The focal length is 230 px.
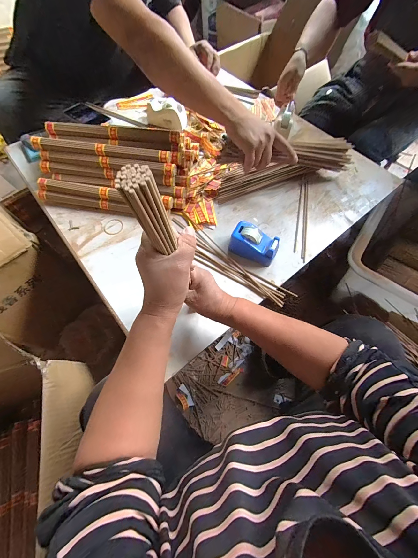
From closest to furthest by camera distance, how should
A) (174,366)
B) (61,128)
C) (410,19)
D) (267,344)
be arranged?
(267,344) < (174,366) < (61,128) < (410,19)

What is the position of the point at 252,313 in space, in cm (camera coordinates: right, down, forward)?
(6.6, 5.1, 34.6)

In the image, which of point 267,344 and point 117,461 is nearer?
point 117,461

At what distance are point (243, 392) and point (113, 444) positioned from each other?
2.078ft

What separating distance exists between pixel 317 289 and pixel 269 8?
177.1 centimetres

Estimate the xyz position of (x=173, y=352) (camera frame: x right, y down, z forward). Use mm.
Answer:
(-65, 135, 425)

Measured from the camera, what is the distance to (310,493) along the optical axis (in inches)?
6.83

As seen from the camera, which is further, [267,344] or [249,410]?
[249,410]

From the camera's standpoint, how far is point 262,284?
0.47m

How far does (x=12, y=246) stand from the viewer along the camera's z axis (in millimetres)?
555

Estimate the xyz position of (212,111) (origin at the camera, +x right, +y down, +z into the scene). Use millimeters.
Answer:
(6, -344, 477)

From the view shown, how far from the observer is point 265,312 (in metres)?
0.35

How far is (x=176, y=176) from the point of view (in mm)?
548

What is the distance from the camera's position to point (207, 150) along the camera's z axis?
0.66 meters

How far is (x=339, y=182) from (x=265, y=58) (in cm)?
86.6

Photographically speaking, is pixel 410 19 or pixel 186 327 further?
pixel 410 19

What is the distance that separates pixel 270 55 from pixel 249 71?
0.10 meters

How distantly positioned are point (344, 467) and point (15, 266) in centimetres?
72.5

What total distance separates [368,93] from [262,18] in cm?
112.9

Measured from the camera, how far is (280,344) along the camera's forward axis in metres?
0.32

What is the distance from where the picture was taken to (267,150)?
502 millimetres

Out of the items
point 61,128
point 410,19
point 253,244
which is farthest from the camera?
point 410,19

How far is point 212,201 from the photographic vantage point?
1.893ft
